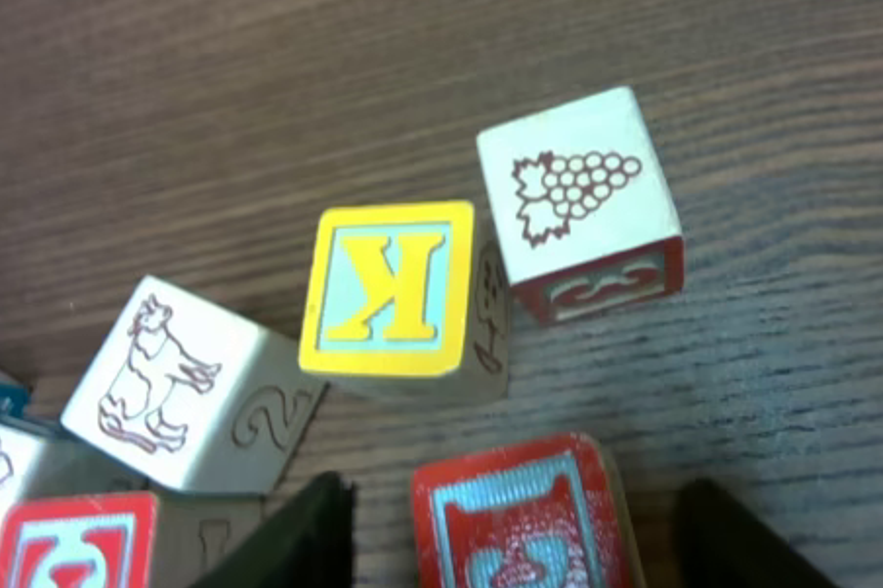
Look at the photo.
How far should the jaws open to grab the red-faced cube located at column 588, row 231? Round it. Answer: About 1 inch.
narrower than 0.8 inches, the white cube located at column 194, row 399? (yes/no) Answer: No.
I need the actual distance from the red-faced cube located at column 588, row 231 to the white cube located at column 194, row 399, not the on-screen one. Round it. Answer: About 3 inches.
